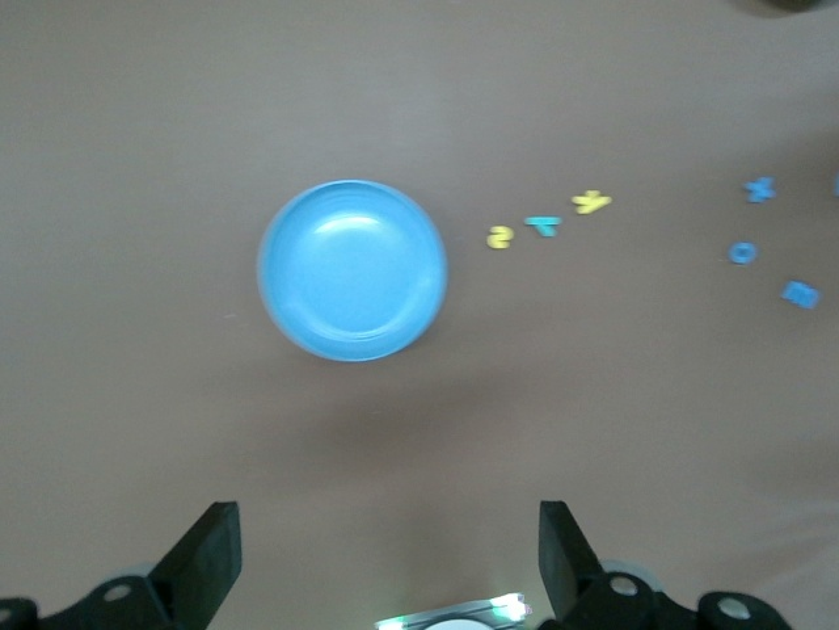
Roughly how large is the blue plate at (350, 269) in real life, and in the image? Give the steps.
True size ≈ 20.4 cm
Opposite edges: (257, 270), (446, 270)
Size in the image = 446 - 257 = 189 px
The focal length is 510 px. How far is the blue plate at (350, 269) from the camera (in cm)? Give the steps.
Depth = focal length · true size / size in the image = 510 · 20.4 / 189 = 55.0 cm
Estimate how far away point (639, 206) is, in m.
0.59
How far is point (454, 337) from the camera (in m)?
0.60
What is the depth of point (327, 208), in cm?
55.3
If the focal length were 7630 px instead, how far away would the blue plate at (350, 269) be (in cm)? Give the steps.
Depth = focal length · true size / size in the image = 7630 · 20.4 / 189 = 823.6 cm
